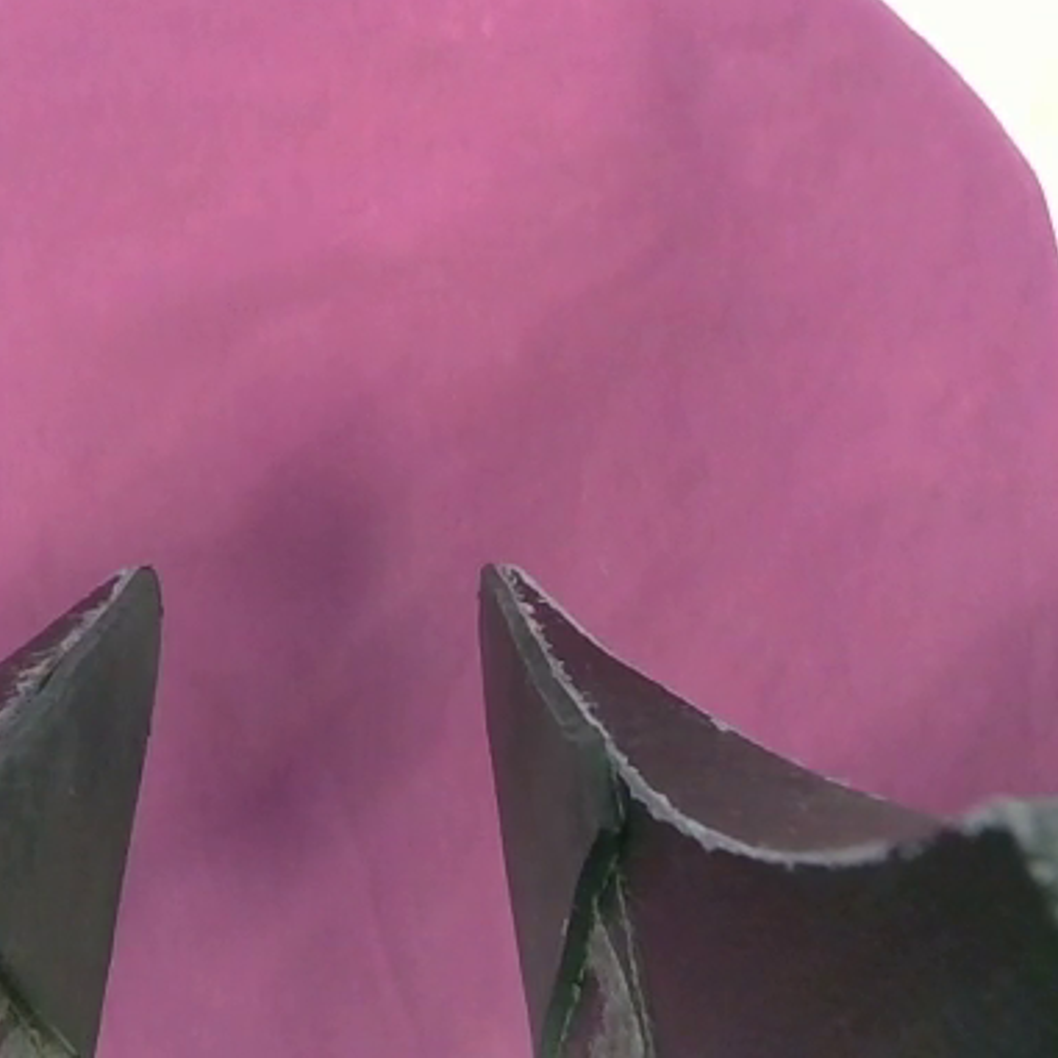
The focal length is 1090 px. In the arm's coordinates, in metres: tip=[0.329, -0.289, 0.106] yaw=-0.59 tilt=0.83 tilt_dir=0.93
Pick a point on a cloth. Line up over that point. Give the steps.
Cloth: pixel (292, 168)
Going straight down, the gripper lands at: (317, 540)
Offset right in the picture ≈ -0.004 m
Offset up in the picture ≈ 0.062 m
Picture right, in the arm's axes = (cos(yaw), sin(yaw)) = (cos(-0.59), sin(-0.59)) = (0.831, -0.556)
Picture up, in the arm's axes = (-sin(yaw), cos(yaw)) = (0.556, 0.831)
Move = offset right × picture right + offset up × picture up = -0.004 × (0.831, -0.556) + 0.062 × (0.556, 0.831) = (0.031, 0.054) m
Target = tip + move = (0.329, -0.289) + (0.031, 0.054) = (0.360, -0.235) m
Distance to move = √(0.031² + 0.054²) = 0.062 m
Lined up already (within 0.02 m)? 0.062 ≥ 0.02, so no
